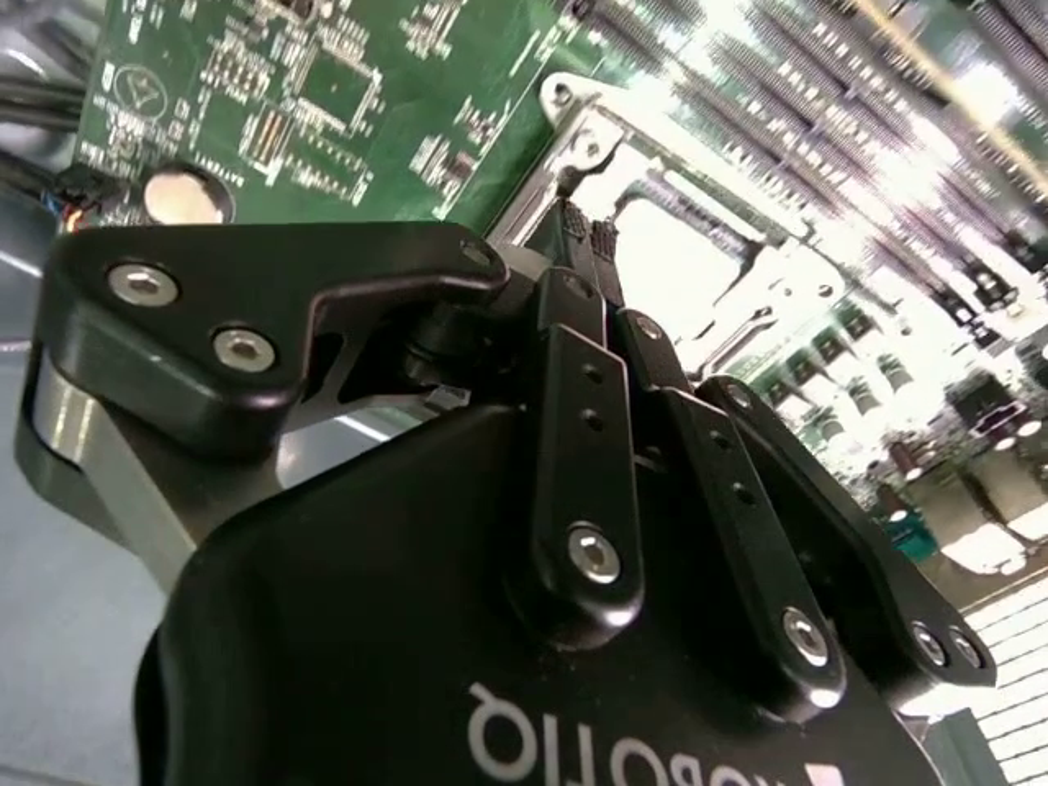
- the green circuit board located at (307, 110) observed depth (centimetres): 15.9
